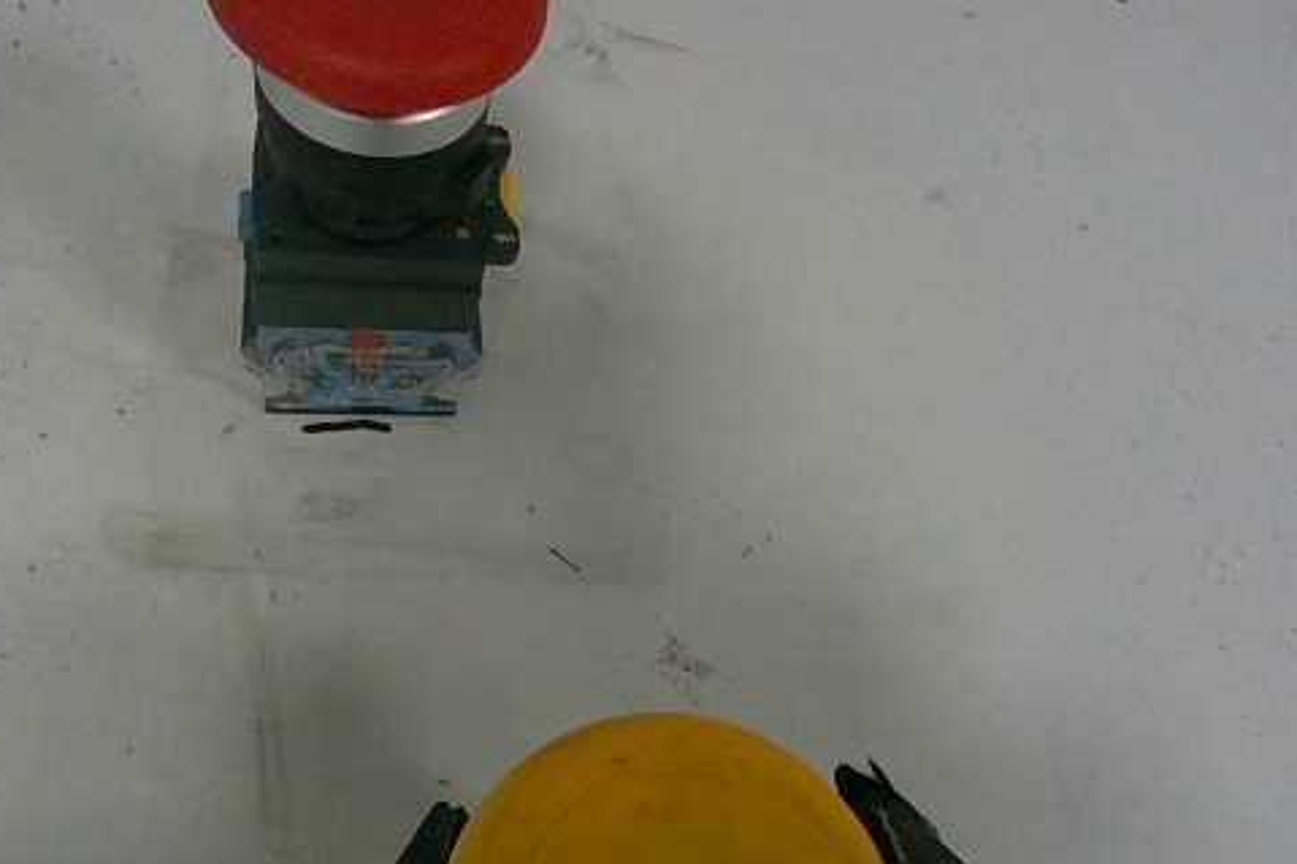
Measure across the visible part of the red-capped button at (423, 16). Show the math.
Real size ≈ 3.6 cm
Endpoints: (217, 16), (545, 16)
Apparent size = 545 - 217 = 328 px
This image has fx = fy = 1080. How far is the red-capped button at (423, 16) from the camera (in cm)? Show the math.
Depth = focal length · real size / apparent size = 1080 · 3.6 / 328 = 11.9 cm
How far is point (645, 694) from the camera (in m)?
0.173
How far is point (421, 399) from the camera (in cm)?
18.0
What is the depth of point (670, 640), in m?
0.177
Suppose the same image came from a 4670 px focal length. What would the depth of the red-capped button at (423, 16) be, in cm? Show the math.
Depth = focal length · real size / apparent size = 4670 · 3.6 / 328 = 51.3 cm
